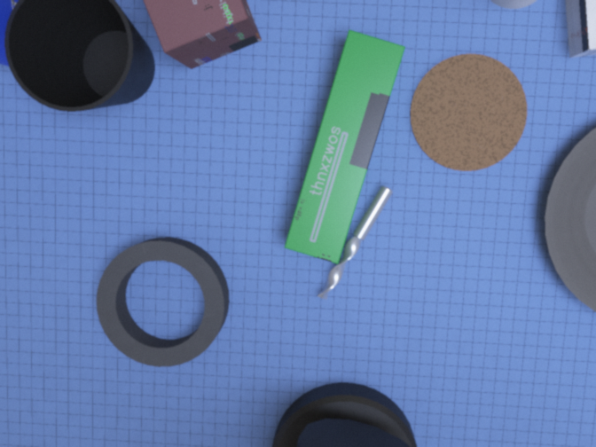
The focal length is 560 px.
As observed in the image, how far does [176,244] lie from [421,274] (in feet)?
0.693

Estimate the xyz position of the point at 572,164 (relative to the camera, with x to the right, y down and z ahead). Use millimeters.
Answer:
(223, -48, 448)

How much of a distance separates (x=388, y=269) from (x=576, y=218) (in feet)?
0.530

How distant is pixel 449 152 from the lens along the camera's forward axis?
0.468m

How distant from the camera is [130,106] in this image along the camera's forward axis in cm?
48.5

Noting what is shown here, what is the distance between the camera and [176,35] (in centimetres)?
40.0

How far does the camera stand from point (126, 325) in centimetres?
49.1

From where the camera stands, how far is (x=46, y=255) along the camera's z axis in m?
0.506

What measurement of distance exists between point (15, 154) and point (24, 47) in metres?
0.119

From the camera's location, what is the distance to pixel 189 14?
1.305 feet

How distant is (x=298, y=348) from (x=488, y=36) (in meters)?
0.310

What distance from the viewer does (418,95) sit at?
0.464m

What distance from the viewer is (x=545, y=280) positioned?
47.9cm

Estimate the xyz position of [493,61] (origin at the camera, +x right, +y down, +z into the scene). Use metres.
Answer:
(0.161, -0.133, 0.457)

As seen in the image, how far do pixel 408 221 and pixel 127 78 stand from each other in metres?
0.250

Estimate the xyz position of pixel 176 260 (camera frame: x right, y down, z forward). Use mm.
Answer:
(-101, 31, 474)

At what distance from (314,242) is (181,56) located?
0.575ft

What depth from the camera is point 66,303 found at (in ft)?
1.673
